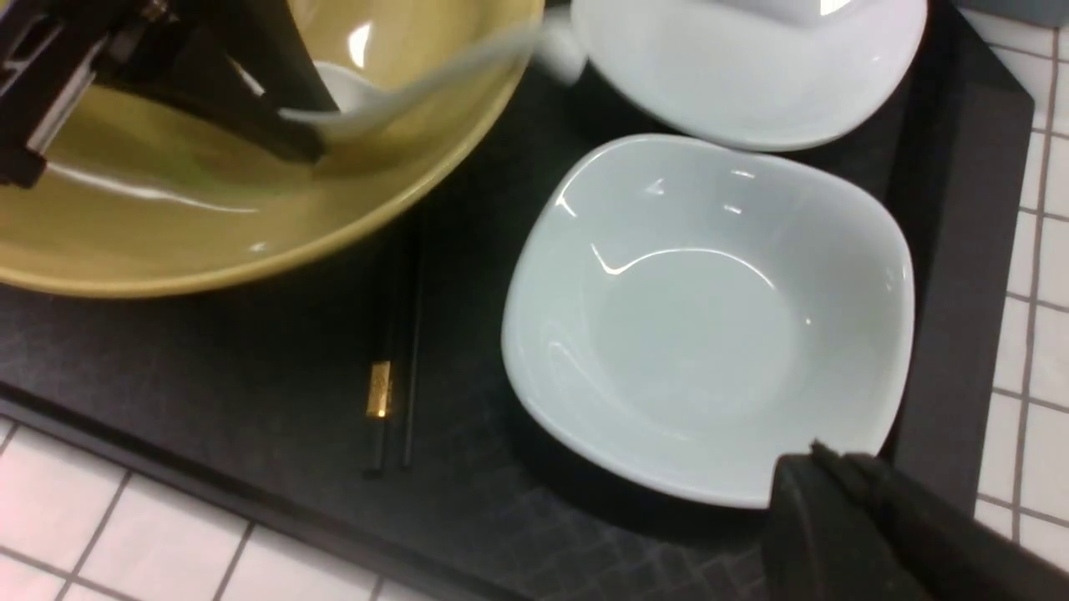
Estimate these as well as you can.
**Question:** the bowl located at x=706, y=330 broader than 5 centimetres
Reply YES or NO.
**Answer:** YES

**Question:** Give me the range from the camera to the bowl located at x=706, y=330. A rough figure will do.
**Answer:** 27 centimetres

